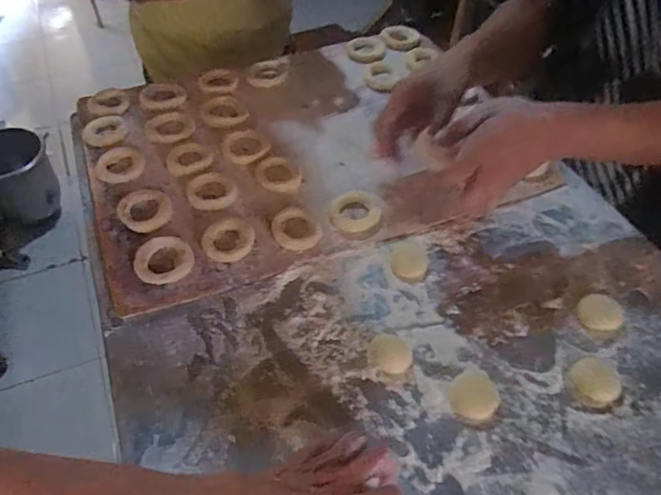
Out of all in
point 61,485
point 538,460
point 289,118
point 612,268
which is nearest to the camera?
point 61,485

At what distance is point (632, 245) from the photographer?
63.9cm

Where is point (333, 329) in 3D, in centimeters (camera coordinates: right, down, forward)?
(0.2, 8.6, 54.0)

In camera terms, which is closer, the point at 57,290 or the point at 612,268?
the point at 612,268

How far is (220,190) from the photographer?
64.5 centimetres

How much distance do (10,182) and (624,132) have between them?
1819mm

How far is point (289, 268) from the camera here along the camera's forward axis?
0.583 metres

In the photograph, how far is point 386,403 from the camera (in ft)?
1.625

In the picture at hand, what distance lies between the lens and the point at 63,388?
1.489 metres

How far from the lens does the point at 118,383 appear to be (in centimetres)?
48.4

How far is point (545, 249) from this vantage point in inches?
24.71

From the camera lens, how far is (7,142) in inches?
65.88

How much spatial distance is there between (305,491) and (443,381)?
0.618 ft

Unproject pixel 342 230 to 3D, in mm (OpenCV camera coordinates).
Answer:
(13, -21, 619)

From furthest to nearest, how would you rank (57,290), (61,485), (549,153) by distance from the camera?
(57,290) > (549,153) > (61,485)

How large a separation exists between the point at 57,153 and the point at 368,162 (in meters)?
1.896

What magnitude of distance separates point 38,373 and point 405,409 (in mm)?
1419

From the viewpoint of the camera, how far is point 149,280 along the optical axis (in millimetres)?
551

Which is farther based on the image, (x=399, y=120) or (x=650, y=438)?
(x=399, y=120)

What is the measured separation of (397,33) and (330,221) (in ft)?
1.614

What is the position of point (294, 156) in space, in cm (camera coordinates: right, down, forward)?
(-5.1, -12.5, 69.6)

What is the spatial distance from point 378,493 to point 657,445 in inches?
10.80

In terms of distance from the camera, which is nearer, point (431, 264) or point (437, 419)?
point (437, 419)
